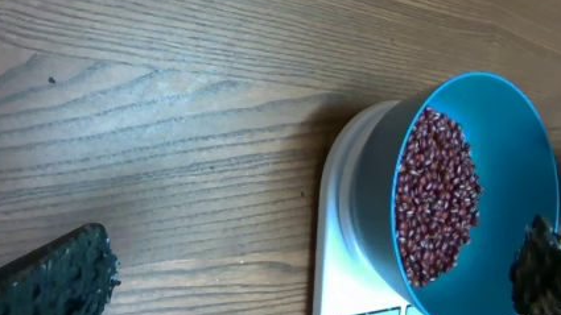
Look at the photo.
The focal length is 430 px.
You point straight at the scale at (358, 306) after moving 3 cm to the right and 20 cm down.
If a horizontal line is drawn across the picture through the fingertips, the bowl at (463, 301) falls below it.
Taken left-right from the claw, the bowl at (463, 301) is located 10 cm to the right.
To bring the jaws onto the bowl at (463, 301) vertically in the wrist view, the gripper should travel 19 cm down.
